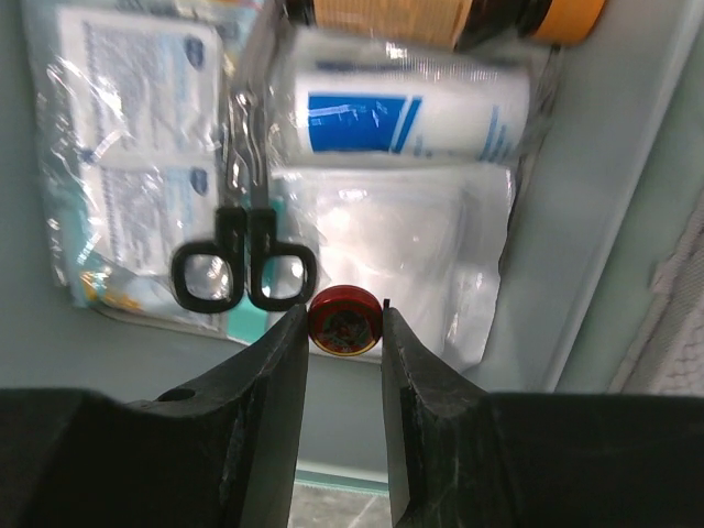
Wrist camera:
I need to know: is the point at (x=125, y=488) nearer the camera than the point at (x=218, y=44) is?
yes
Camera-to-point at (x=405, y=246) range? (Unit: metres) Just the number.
0.183
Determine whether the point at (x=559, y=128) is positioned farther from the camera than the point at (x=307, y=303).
no
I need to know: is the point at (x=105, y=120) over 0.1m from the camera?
yes
